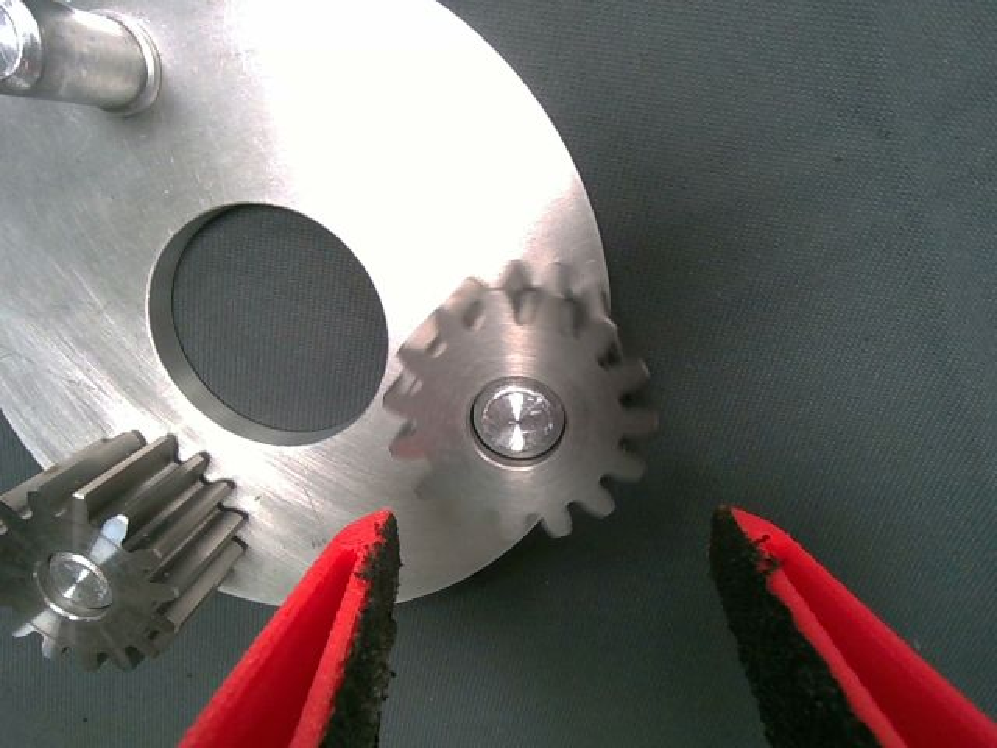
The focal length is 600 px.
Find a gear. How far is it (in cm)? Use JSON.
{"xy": [119, 541], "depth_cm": 10.8}
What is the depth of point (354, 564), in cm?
7.7
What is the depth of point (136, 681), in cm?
16.6
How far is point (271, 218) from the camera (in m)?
0.118
